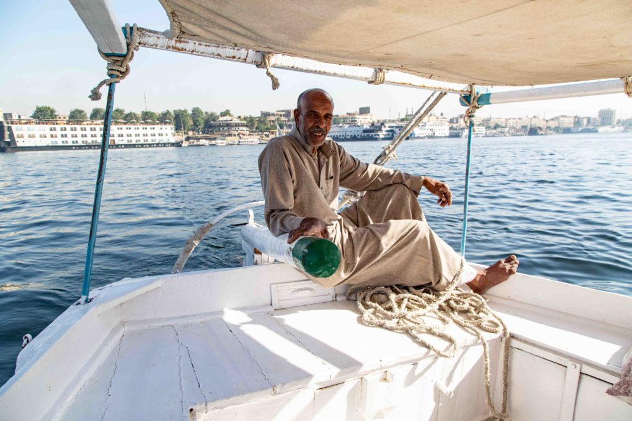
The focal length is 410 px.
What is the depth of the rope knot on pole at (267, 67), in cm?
220.9
